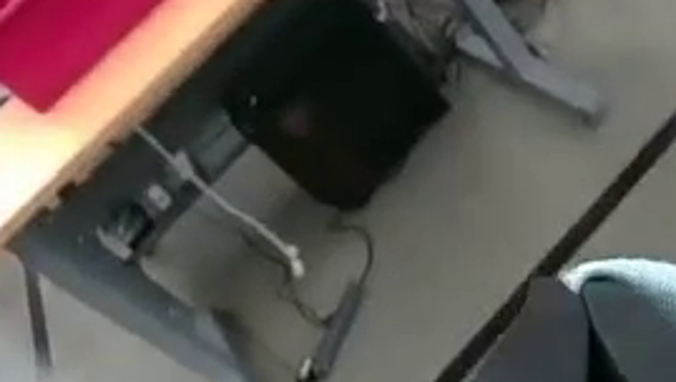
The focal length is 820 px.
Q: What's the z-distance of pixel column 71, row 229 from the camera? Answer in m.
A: 2.411 meters
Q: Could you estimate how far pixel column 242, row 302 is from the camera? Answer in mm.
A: 2606 millimeters
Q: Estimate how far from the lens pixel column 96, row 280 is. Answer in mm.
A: 2053 millimeters
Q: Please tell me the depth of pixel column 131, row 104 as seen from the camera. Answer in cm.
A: 167.3 centimeters
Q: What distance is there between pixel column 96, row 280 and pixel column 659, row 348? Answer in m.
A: 2.067 meters
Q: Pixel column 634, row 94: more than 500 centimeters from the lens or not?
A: no
